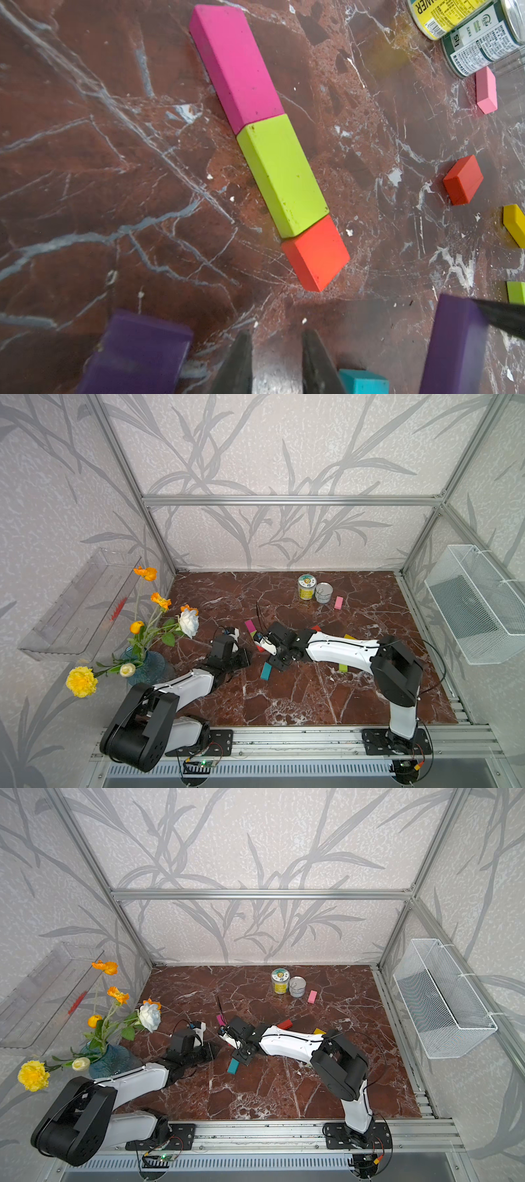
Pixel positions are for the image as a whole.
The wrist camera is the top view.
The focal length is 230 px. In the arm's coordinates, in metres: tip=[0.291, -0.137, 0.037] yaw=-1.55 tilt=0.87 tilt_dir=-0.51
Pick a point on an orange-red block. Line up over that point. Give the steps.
Orange-red block: at (316, 254)
Spot straight below the gripper: (250, 328)
Offset right in the image ≈ 0.031 m
Offset up in the image ≈ 0.034 m
Image right, in the arm's axes = (cos(yaw), sin(yaw)) = (cos(-1.55), sin(-1.55)) = (0.021, -1.000)
Image up, in the arm's axes = (-sin(yaw), cos(yaw)) = (1.000, 0.021)
Move = offset right × image right + offset up × image up = 0.031 × (0.021, -1.000) + 0.034 × (1.000, 0.021) = (0.035, -0.030) m
Goal = tip + move = (0.291, -0.137) + (0.035, -0.030) = (0.326, -0.167) m
Distance to move = √(0.035² + (-0.030)²) = 0.046 m
Lined up to begin with (within 0.02 m)? 0.046 ≥ 0.02, so no
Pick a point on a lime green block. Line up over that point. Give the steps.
Lime green block: at (281, 177)
Spot straight below the gripper: (250, 328)
Offset right in the image ≈ 0.008 m
Offset up in the image ≈ 0.071 m
Image right, in the arm's axes = (cos(yaw), sin(yaw)) = (cos(-1.55), sin(-1.55)) = (0.021, -1.000)
Image up, in the arm's axes = (-sin(yaw), cos(yaw)) = (1.000, 0.021)
Move = offset right × image right + offset up × image up = 0.008 × (0.021, -1.000) + 0.071 × (1.000, 0.021) = (0.071, -0.007) m
Goal = tip + move = (0.291, -0.137) + (0.071, -0.007) = (0.362, -0.144) m
Distance to move = √(0.071² + (-0.007)²) = 0.071 m
Lined up to begin with (within 0.02 m)? 0.071 ≥ 0.02, so no
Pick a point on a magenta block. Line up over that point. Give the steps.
Magenta block: at (235, 65)
Spot straight below the gripper: (250, 328)
Offset right in the image ≈ -0.020 m
Offset up in the image ≈ 0.122 m
Image right, in the arm's axes = (cos(yaw), sin(yaw)) = (cos(-1.55), sin(-1.55)) = (0.021, -1.000)
Image up, in the arm's axes = (-sin(yaw), cos(yaw)) = (1.000, 0.021)
Move = offset right × image right + offset up × image up = -0.020 × (0.021, -1.000) + 0.122 × (1.000, 0.021) = (0.122, 0.023) m
Goal = tip + move = (0.291, -0.137) + (0.122, 0.023) = (0.413, -0.114) m
Distance to move = √(0.122² + 0.023²) = 0.124 m
Lined up to begin with (within 0.02 m)? 0.124 ≥ 0.02, so no
